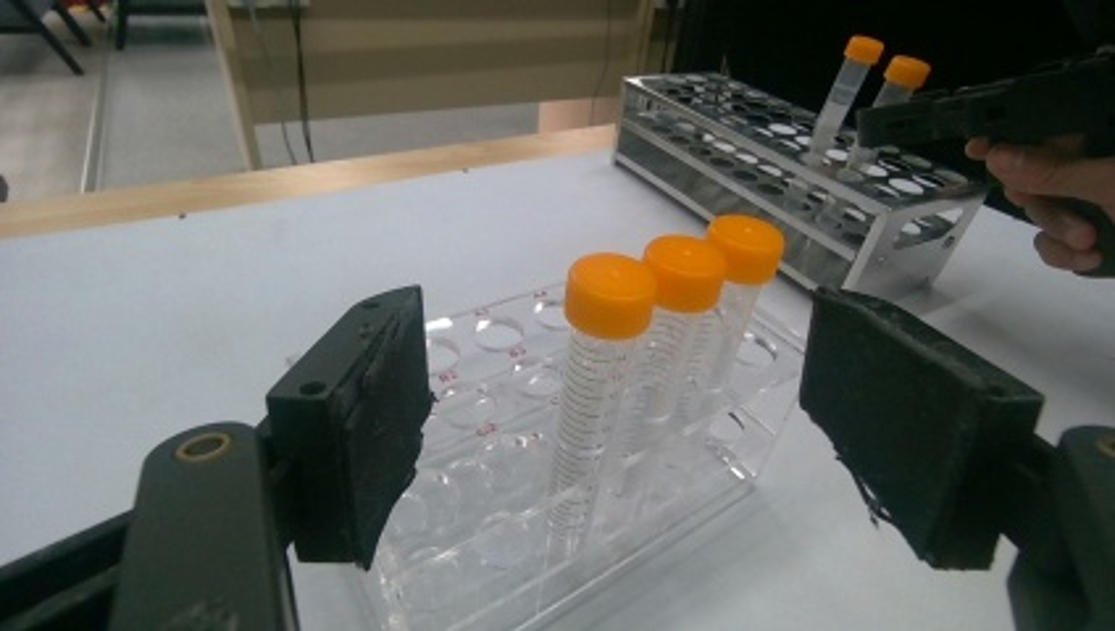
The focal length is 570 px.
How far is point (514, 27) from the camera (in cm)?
158.0
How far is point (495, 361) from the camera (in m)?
0.182
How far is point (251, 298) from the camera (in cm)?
30.6
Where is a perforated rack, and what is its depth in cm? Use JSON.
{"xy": [871, 219], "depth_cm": 30.9}
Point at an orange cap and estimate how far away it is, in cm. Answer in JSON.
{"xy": [608, 287], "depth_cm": 12.6}
